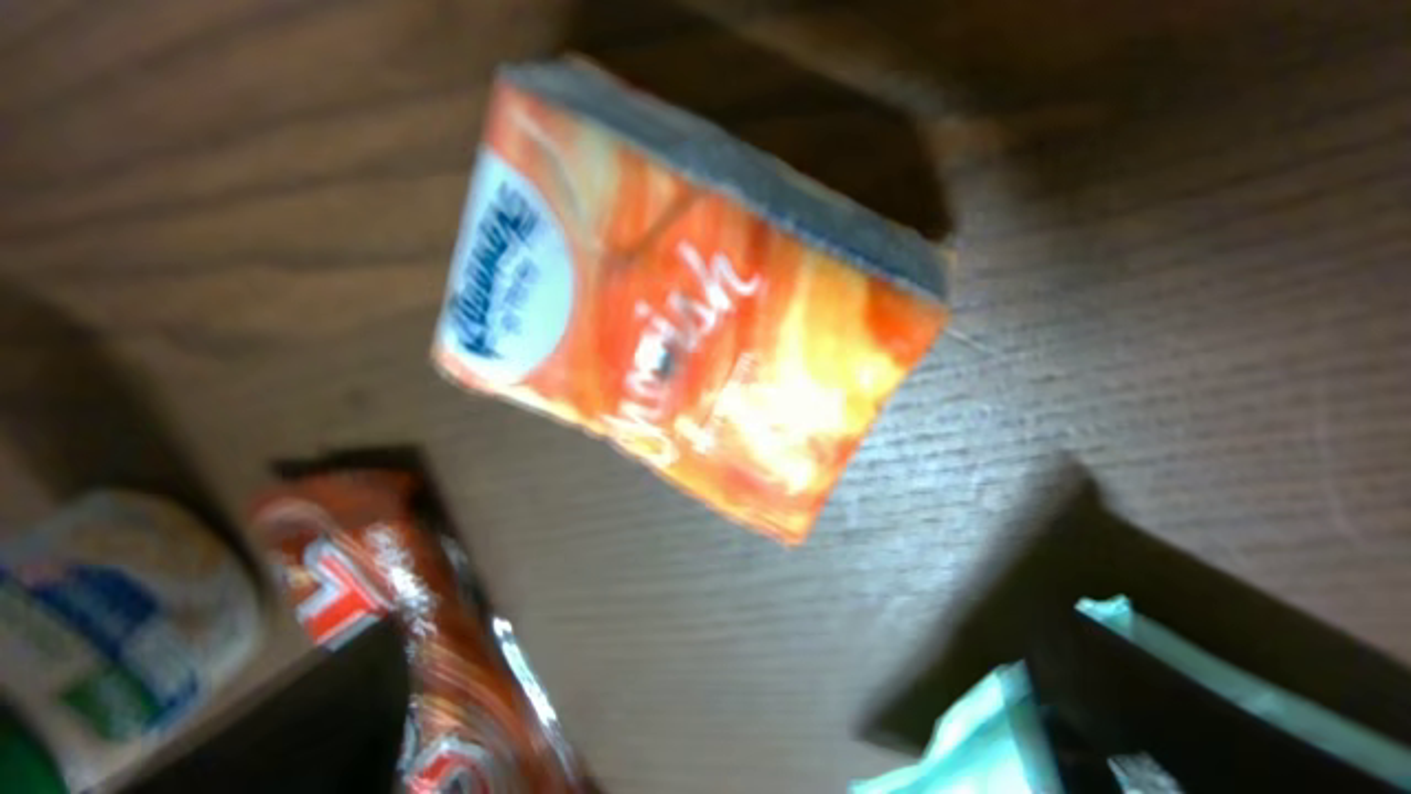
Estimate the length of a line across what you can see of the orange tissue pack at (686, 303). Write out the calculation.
True span ~ 6.3 cm
Edges: (467, 196), (885, 401)
Apparent span = sqrt((885 - 467)**2 + (401 - 196)**2) = 466 px
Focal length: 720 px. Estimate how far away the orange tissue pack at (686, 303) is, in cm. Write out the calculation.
Depth = focal length * true span / apparent span = 720 * 6.3 / 466 = 9.7 cm
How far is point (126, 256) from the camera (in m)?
0.170
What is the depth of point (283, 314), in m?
0.165
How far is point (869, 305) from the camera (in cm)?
8.8
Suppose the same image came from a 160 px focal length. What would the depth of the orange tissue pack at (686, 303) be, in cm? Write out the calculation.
Depth = focal length * true span / apparent span = 160 * 6.3 / 466 = 2.2 cm
